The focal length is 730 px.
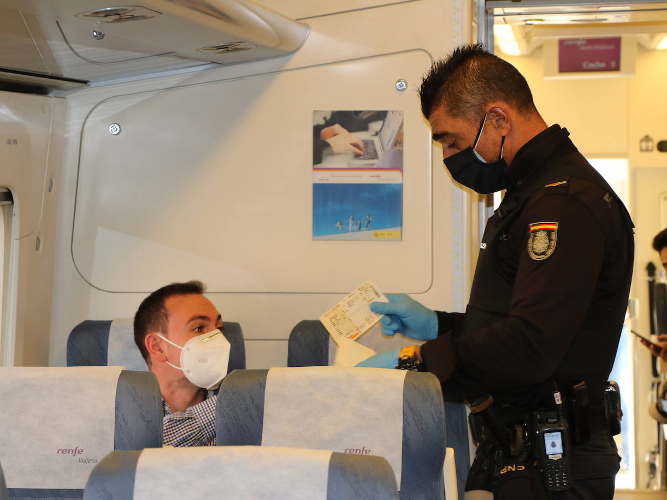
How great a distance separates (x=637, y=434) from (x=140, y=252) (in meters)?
5.63

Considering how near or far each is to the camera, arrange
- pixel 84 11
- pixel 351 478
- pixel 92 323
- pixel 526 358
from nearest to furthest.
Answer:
pixel 351 478 < pixel 526 358 < pixel 84 11 < pixel 92 323

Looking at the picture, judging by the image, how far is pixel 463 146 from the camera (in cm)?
241

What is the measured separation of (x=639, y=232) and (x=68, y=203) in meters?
5.74

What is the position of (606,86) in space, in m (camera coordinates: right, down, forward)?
(2.82, -1.69, 7.52)

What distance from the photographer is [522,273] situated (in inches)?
80.7

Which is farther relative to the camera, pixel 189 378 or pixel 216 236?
pixel 216 236

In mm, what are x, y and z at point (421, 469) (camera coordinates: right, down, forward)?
(218, 541, 1796)

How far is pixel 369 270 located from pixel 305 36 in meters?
1.18

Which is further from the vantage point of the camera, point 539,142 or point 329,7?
point 329,7

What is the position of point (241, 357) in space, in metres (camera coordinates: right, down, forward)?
(-0.41, 0.48, 3.25)

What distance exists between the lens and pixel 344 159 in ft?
11.6

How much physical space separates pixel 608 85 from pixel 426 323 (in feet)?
18.4

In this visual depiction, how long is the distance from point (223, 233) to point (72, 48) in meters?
1.10

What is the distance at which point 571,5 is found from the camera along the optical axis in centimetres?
335

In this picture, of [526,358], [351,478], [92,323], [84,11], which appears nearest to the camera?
[351,478]

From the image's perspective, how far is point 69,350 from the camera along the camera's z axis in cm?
336

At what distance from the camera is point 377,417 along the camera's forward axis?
1.80 m

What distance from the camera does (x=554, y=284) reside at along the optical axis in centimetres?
197

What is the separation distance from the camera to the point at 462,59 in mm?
2395

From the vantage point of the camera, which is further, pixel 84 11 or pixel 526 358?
pixel 84 11

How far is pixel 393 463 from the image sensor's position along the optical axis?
1794 mm

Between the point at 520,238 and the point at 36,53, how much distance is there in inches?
86.3
